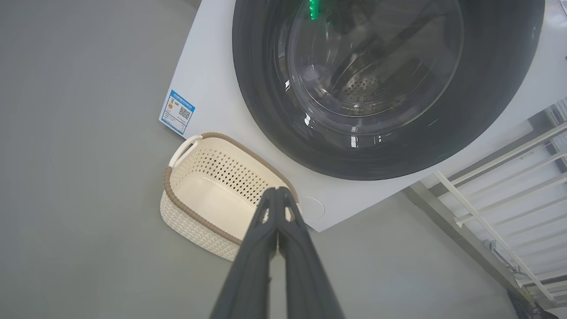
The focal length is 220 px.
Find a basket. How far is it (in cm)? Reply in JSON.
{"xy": [217, 178], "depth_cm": 59.8}
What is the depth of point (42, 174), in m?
0.38
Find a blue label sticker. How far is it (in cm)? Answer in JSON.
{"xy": [178, 112], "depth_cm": 55.3}
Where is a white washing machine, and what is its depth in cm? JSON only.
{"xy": [355, 87], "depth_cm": 43.0}
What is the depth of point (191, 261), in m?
0.45
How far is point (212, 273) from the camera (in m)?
0.46
